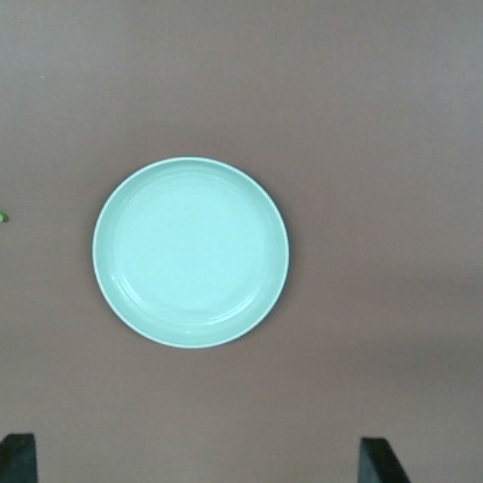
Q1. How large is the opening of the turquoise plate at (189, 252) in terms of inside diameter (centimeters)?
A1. 18.7 centimetres

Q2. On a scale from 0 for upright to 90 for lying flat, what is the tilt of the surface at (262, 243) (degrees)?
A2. 70 degrees

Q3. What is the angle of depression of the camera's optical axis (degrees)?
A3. 79 degrees

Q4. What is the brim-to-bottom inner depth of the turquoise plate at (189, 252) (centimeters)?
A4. 1.8 centimetres

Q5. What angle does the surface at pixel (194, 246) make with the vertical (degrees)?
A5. 89 degrees

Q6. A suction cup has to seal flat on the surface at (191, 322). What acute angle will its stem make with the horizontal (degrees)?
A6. 66 degrees

